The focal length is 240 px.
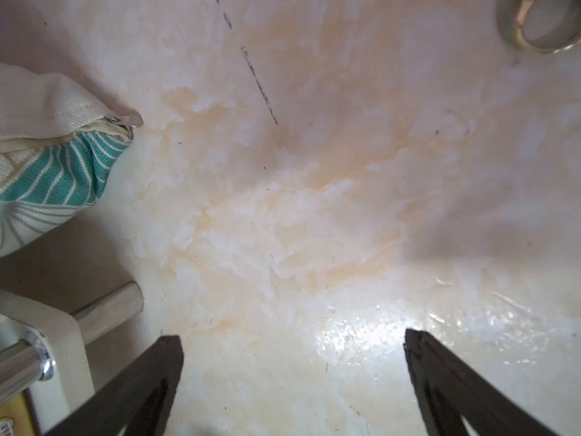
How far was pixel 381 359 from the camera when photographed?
0.467 ft

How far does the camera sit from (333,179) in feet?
0.425

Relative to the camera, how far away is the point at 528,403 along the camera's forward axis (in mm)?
119

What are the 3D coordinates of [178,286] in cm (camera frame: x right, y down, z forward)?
(-8.7, 5.0, 19.1)

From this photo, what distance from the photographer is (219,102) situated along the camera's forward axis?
0.473ft

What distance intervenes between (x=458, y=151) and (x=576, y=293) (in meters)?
0.074

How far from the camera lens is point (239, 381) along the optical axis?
19.0 centimetres

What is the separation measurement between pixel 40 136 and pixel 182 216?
0.091 metres

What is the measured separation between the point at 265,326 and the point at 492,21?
186 millimetres

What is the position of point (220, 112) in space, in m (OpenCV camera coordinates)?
(-0.041, -0.059, 0.145)

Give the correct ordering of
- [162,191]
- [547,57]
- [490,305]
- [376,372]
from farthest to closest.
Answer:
[162,191] > [376,372] > [490,305] > [547,57]

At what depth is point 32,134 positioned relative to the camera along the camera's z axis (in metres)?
0.143

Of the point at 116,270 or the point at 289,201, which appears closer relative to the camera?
the point at 289,201

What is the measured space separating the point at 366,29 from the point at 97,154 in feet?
0.606

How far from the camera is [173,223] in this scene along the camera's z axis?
0.179 meters

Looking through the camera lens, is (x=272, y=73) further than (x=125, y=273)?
No

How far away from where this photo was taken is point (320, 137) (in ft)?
0.418

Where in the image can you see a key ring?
(552, 26)
